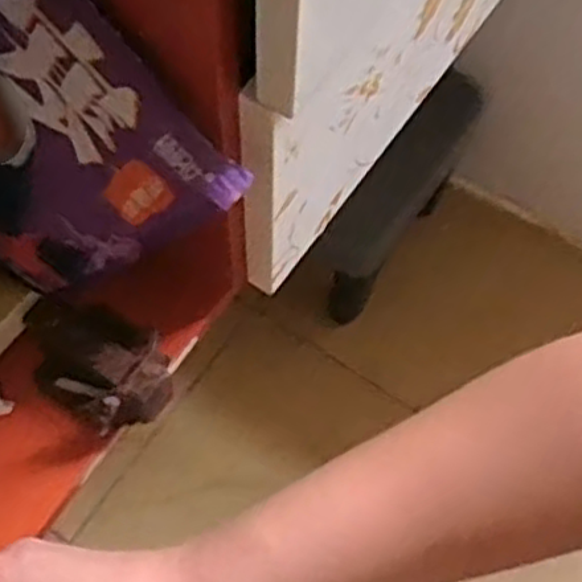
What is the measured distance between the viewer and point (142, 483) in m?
0.81

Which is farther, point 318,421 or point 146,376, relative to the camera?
point 318,421

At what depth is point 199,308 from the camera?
0.43 meters

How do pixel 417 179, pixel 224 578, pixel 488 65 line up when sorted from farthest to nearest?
pixel 417 179
pixel 488 65
pixel 224 578

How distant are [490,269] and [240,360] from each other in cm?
27.4

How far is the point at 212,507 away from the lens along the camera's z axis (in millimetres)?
797

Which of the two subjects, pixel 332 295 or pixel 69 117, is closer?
pixel 69 117

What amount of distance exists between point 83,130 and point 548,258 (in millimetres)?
687

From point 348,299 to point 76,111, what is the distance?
1.875 ft

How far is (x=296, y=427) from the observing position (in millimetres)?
851

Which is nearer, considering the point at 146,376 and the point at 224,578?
the point at 224,578

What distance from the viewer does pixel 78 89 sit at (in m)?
0.31

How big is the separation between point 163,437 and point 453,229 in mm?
361

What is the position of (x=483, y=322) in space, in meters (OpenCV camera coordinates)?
(0.197, 0.034, 0.888)

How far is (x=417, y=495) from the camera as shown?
0.991 ft

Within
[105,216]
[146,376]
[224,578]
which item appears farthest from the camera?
[146,376]

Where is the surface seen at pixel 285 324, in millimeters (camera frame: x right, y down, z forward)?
(-7, 35, 863)

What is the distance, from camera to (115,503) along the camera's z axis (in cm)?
80.4

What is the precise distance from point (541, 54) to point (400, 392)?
0.34 m

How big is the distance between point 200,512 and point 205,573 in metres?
0.51

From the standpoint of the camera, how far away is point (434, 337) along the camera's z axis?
883mm

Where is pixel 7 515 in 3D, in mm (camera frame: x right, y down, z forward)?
(-129, 102, 376)

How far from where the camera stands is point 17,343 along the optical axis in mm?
404
